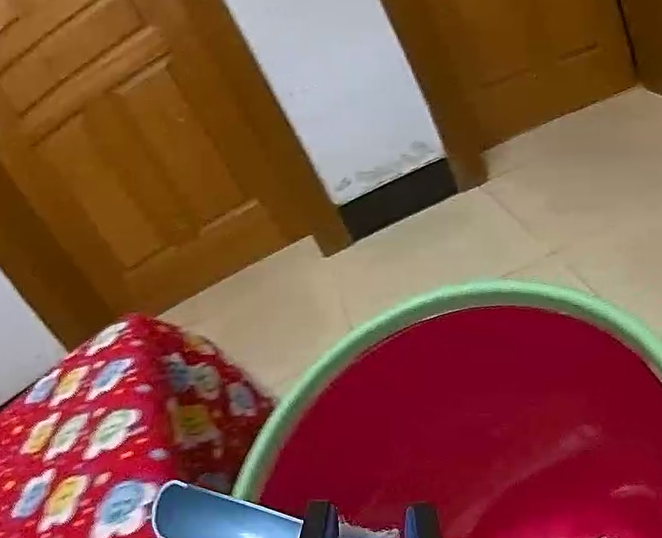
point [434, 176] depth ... 5.2 ft
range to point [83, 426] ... 1.1 ft
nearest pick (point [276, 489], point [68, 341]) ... point [276, 489]
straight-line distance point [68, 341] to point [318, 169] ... 3.1 ft
